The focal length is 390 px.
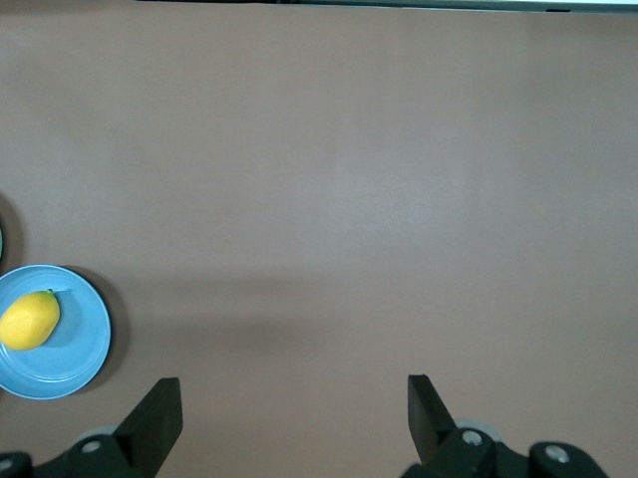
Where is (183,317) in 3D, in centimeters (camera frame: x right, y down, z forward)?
(-20.6, 11.5, 57.6)

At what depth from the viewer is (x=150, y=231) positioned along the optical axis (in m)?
0.57

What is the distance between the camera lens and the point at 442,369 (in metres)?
0.58

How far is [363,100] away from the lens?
1.876 ft

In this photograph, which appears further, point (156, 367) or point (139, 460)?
point (156, 367)

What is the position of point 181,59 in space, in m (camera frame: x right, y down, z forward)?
(-0.208, -0.271, 0.571)

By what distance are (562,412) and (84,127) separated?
0.84 meters

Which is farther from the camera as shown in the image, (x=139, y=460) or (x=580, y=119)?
(x=580, y=119)

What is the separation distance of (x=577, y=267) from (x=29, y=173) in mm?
835

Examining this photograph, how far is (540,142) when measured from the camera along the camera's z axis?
573 millimetres

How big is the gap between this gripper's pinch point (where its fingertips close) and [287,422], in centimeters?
46.9

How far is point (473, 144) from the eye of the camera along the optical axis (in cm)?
57.3

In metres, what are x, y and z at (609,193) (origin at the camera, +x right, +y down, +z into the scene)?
(0.433, -0.071, 0.574)

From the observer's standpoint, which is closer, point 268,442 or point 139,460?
point 139,460

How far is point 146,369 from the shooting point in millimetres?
577

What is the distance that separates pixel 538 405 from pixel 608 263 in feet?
0.79

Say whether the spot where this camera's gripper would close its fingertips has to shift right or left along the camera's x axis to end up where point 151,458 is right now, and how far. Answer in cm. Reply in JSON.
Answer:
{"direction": "left", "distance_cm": 4.3}

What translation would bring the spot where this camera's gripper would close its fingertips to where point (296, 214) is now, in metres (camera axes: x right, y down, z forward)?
(-0.026, -0.098, 0.411)

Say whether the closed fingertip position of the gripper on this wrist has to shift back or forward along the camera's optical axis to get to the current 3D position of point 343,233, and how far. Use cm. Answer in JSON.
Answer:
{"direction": "forward", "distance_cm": 41.1}

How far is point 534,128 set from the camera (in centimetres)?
57.3

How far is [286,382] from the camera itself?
1.895 feet

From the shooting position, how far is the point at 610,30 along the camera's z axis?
1.871 feet

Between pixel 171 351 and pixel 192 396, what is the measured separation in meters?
0.08

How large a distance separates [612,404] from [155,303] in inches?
27.85

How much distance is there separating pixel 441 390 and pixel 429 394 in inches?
19.76
